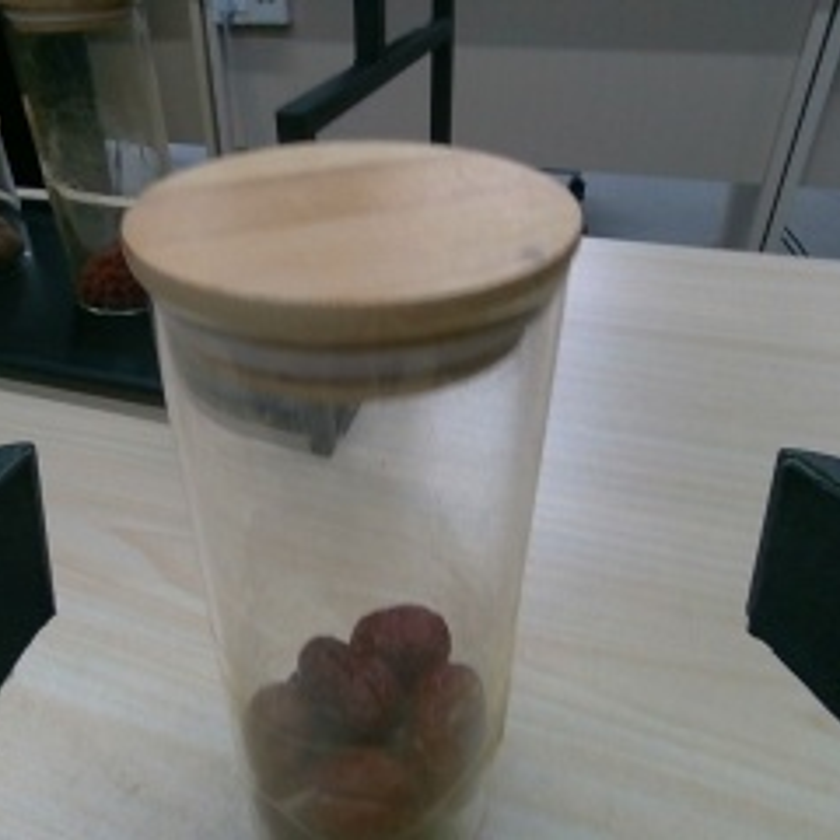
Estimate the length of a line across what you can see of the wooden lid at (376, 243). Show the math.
Real size ≈ 6.2 cm
Opposite edges: (124, 243), (575, 243)
Size in the image = 575 − 124 = 451 px
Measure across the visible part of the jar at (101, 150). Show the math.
Real size ≈ 6.2 cm
Opposite edges: (43, 161), (167, 139)
Size in the image = √((167 − 43)² + (161 − 139)²) = 126 px
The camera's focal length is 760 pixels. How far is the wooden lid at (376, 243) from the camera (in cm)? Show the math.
Distance from the camera = focal length × real size / size in the image = 760 × 6.2 / 451 = 10.4 cm
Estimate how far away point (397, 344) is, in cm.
9.4
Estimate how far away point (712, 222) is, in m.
2.14
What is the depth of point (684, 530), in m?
0.27
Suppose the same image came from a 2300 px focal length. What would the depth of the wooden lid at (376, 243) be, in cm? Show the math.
Distance from the camera = focal length × real size / size in the image = 2300 × 6.2 / 451 = 31.6 cm
